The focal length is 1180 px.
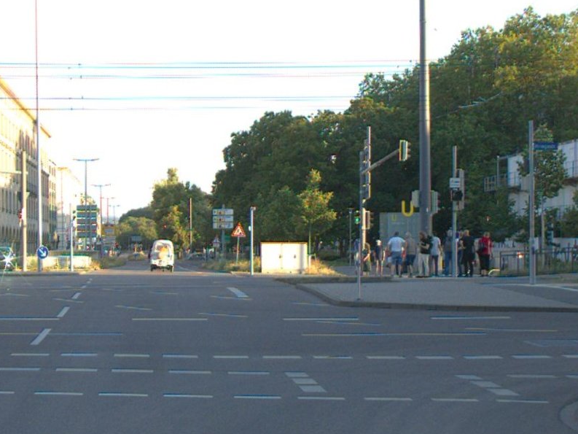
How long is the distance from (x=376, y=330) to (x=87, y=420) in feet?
34.8

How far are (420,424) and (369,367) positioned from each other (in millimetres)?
4567

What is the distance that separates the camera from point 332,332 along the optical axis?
19.8 m

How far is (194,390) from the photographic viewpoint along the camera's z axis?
12.5 m

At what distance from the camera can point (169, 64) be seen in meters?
35.9

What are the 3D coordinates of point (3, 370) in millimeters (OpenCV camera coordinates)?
(-3496, 1788, 14123)

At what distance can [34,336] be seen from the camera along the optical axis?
61.4 ft

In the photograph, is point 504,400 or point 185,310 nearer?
point 504,400

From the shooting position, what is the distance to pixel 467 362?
1598 cm

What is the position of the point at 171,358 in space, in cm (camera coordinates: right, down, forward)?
(-159, 183, 1586)

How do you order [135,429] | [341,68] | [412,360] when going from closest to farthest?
[135,429] → [412,360] → [341,68]

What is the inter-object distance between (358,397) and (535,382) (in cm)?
276

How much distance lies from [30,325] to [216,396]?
9.56 m

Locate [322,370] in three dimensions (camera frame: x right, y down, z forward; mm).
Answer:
(419, 1840, 14881)

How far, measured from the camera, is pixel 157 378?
1354 cm

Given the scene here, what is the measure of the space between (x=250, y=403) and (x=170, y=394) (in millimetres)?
934

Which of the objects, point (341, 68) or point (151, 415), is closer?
point (151, 415)

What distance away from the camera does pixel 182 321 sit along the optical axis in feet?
72.7

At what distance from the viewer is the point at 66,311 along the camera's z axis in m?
24.7

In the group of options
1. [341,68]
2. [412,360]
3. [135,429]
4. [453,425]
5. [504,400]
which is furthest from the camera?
[341,68]

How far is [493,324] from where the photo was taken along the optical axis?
2150 cm

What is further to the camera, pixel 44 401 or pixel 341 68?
pixel 341 68

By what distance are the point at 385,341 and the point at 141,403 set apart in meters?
7.62
